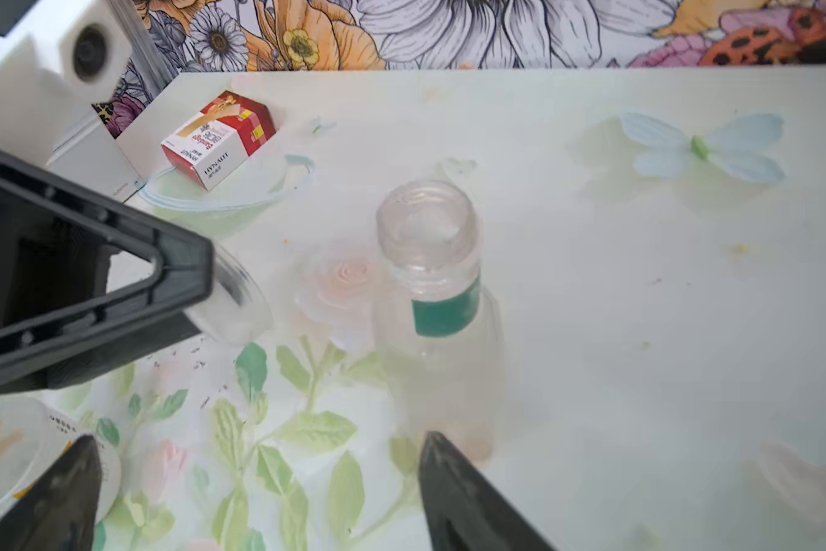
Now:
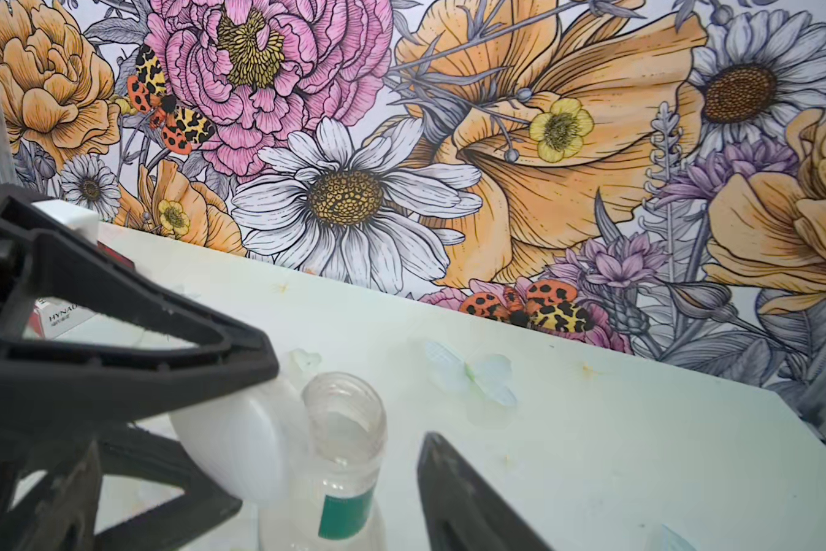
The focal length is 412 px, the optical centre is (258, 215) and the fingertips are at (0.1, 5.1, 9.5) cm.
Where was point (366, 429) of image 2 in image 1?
[447, 235]
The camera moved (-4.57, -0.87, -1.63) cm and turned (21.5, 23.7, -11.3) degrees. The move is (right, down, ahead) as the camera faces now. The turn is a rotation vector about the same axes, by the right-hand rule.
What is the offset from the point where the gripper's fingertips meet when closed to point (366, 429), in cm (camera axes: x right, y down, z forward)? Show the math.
Same point in image 1: (447, 235)
Lens distortion: small
Without the rotation = (447, 235) rotated by (-21.5, -23.7, 11.3) degrees = (250, 414)
Parallax in x = 250 - 366 = -116 px
Pixels from centre = 250 - 258 = -8 px
Depth = (focal length · move right - pixels from centre · move ahead) / parallax = (412 · (-4.57) - (-8) · (-1.63)) / (-116) = (-1882.84 - 13.04) / (-116) = -1895.88 / (-116) = 16.3 cm
Right of the camera ≈ 4.3 cm
Down from the camera ≈ 7.9 cm
From the fingertips = (right, down, depth) - fingertips = (4.3, 7.9, 16.3) - (0.1, 5.1, 9.5) = (4.2, 2.8, 6.8) cm
Would closing now pinch that exact spot? no
